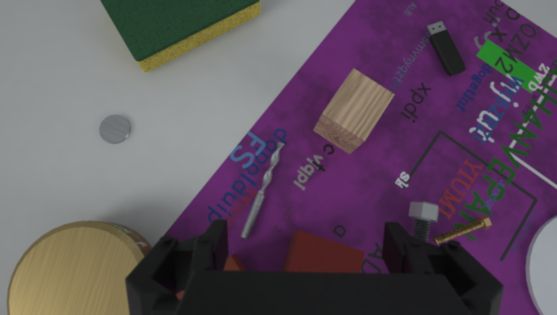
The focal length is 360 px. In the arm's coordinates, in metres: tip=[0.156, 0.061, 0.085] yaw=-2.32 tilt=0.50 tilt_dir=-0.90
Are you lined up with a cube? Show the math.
Cube: at (320, 255)
Going straight down, the gripper lands at: (287, 236)
Offset right in the picture: about 0.017 m
Offset up in the picture: about -0.010 m
Picture right, in the arm's axes = (cos(yaw), sin(yaw)) = (cos(-2.32), sin(-2.32)) = (-0.681, -0.732)
Picture up, in the arm's axes = (-sin(yaw), cos(yaw)) = (0.732, -0.681)
Move = offset right * picture right + offset up * picture up = 0.017 * (-0.681, -0.732) + (-0.010) * (0.732, -0.681) = (-0.019, -0.006) m
New position = tip + move = (0.156, 0.061) + (-0.019, -0.006) = (0.137, 0.055) m
Length of the move = sqrt((-0.019)^2 + (-0.006)^2) = 0.01992 m
Lined up (within 0.02 m)? 0.01992 < 0.02, so yes
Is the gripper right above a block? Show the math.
Block: at (353, 111)
Going straight down, the gripper lands at: (287, 236)
Offset right in the picture: about 0.041 m
Offset up in the picture: about 0.084 m
Picture right, in the arm's axes = (cos(yaw), sin(yaw)) = (cos(-2.32), sin(-2.32)) = (-0.681, -0.732)
Picture up, in the arm's axes = (-sin(yaw), cos(yaw)) = (0.732, -0.681)
Move = offset right * picture right + offset up * picture up = 0.041 * (-0.681, -0.732) + 0.084 * (0.732, -0.681) = (0.034, -0.087) m
New position = tip + move = (0.156, 0.061) + (0.034, -0.087) = (0.190, -0.026) m
Length of the move = sqrt(0.034^2 + (-0.087)^2) = 0.093 m
Lined up (within 0.02 m)? 0.093 >= 0.02, so no
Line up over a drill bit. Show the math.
Drill bit: at (261, 195)
Going straight down, the gripper lands at: (287, 236)
Offset right in the picture: about -0.020 m
Offset up in the picture: about 0.030 m
Picture right, in the arm's axes = (cos(yaw), sin(yaw)) = (cos(-2.32), sin(-2.32)) = (-0.681, -0.732)
Picture up, in the arm's axes = (-sin(yaw), cos(yaw)) = (0.732, -0.681)
Move = offset right * picture right + offset up * picture up = -0.020 * (-0.681, -0.732) + 0.030 * (0.732, -0.681) = (0.036, -0.006) m
New position = tip + move = (0.156, 0.061) + (0.036, -0.006) = (0.192, 0.055) m
Length of the move = sqrt(0.036^2 + (-0.006)^2) = 0.036 m
Lined up before the move (within 0.02 m)? 0.036 >= 0.02, so no
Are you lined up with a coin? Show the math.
Coin: at (115, 128)
Going straight down, the gripper lands at: (287, 236)
Offset right in the picture: about -0.132 m
Offset up in the picture: about 0.078 m
Picture right, in the arm's axes = (cos(yaw), sin(yaw)) = (cos(-2.32), sin(-2.32)) = (-0.681, -0.732)
Picture up, in the arm's axes = (-sin(yaw), cos(yaw)) = (0.732, -0.681)
Move = offset right * picture right + offset up * picture up = -0.132 * (-0.681, -0.732) + 0.078 * (0.732, -0.681) = (0.147, 0.044) m
New position = tip + move = (0.156, 0.061) + (0.147, 0.044) = (0.303, 0.105) m
Length of the move = sqrt(0.147^2 + 0.044^2) = 0.153 m
Lined up (within 0.02 m)? 0.153 >= 0.02, so no
